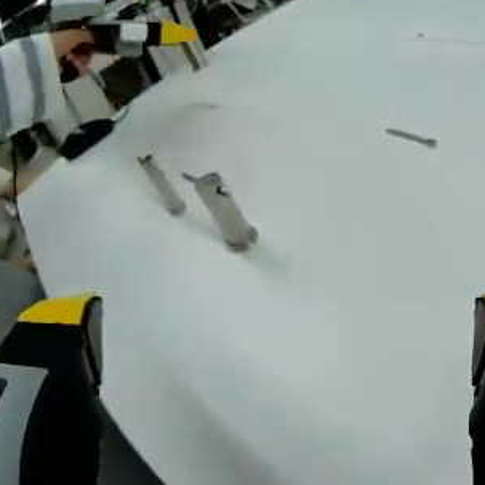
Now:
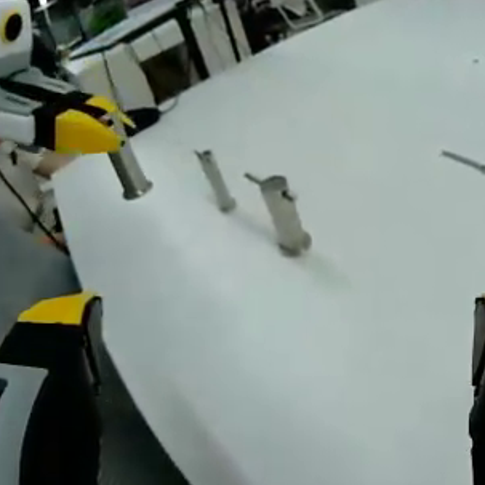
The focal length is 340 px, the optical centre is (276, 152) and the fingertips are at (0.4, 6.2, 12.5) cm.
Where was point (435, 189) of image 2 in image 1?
[381, 169]
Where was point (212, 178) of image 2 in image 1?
[157, 182]
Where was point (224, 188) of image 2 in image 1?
[173, 191]
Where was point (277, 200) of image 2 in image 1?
[214, 197]
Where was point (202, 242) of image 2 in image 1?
[157, 246]
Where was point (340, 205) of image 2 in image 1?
[284, 195]
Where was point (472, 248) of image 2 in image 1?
[424, 228]
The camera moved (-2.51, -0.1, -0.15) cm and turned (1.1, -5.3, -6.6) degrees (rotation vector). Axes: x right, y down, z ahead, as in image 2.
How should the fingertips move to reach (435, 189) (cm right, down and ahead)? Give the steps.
In image 1: (381, 169)
Lens distortion: too large to triangulate
Estimated depth ≈ 27.0 cm
Right of the camera ≈ 13.7 cm
Down from the camera ≈ 3.2 cm
Offset = (right, down, depth) - fingertips = (13.7, 3.2, 27.0) - (0.4, 6.2, 12.5) = (13.3, -3.0, 14.5) cm
Is that point where the fingertips would close? no
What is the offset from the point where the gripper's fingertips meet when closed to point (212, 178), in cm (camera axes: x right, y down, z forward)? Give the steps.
In image 1: (157, 182)
Lens distortion: too large to triangulate
Estimated depth ≈ 30.2 cm
Right of the camera = (x - centre x) · depth / focal length = (212 - 276) · 30.2 / 340 = -5.7 cm
Down from the camera = (y - centre y) · depth / focal length = (178 - 152) · 30.2 / 340 = 2.3 cm
Offset = (right, down, depth) - fingertips = (-5.7, 2.3, 30.2) - (0.4, 6.2, 12.5) = (-6.1, -3.9, 17.7) cm
Is that point where the fingertips would close? no
